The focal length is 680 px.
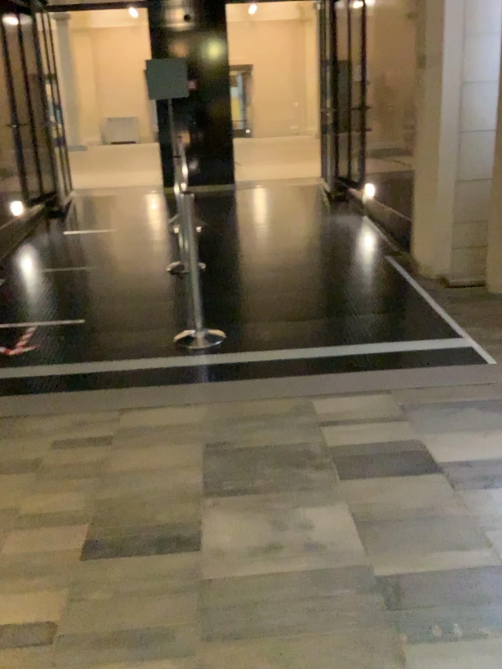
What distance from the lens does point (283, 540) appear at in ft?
8.41

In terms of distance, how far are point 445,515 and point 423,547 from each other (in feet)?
0.77

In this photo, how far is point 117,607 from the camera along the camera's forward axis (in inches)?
88.5

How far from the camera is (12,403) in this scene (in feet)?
12.9

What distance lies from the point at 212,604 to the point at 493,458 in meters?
1.49

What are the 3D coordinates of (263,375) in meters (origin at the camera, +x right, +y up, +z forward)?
(0.08, -0.25, 4.13)

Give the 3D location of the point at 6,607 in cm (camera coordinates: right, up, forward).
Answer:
(-82, -91, 228)

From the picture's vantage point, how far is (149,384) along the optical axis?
161 inches

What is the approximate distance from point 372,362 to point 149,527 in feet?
6.50

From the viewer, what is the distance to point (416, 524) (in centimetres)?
261

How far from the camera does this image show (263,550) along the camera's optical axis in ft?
8.24

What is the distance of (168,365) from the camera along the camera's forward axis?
430 centimetres

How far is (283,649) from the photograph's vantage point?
204 centimetres

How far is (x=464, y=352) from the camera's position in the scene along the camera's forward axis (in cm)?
425

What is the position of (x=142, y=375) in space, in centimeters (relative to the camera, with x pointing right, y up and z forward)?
(-66, -25, 420)

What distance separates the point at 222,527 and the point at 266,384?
143cm

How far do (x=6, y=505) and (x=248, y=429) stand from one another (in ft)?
3.96
